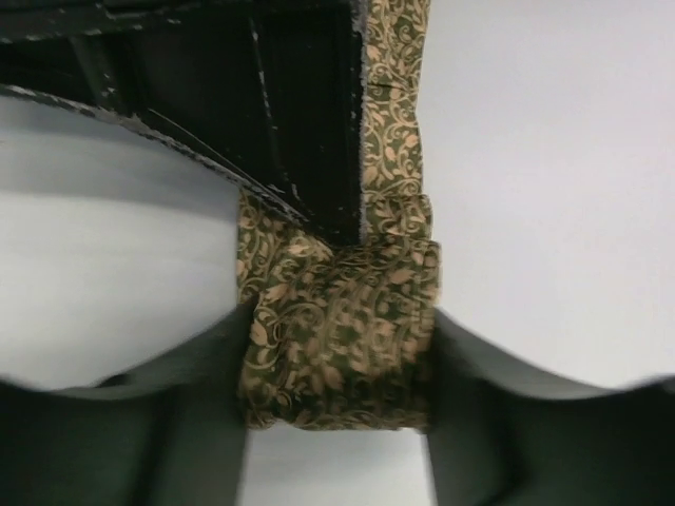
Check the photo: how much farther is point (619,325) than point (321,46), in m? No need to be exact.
Compared with point (321,46), point (619,325) is farther from the lens by 0.10 metres.
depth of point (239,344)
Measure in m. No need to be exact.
The picture puts point (239,344) at a depth of 0.11 metres.
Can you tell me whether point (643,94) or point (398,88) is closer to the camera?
Comparing how far point (643,94) and point (398,88) are from the camera, the nearer is point (398,88).
